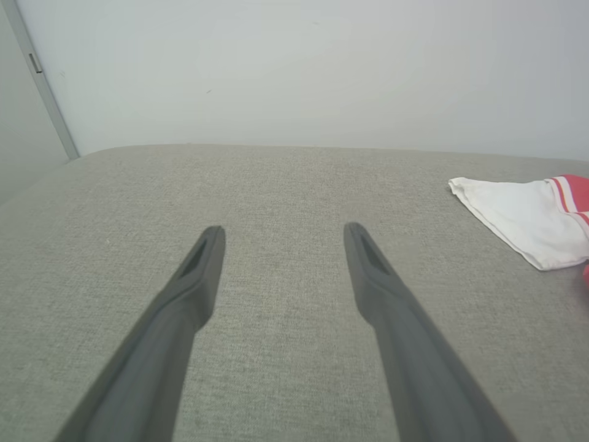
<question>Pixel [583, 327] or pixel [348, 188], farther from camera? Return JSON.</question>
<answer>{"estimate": "pixel [348, 188]"}</answer>
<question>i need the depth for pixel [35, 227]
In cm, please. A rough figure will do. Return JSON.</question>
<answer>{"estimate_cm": 29}</answer>
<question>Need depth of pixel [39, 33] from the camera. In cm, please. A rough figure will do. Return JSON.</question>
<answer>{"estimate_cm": 54}</answer>
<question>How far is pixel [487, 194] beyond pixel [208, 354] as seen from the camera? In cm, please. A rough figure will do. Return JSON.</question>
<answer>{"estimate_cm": 11}</answer>
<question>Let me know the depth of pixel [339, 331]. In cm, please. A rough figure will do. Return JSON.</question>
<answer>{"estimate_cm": 20}</answer>
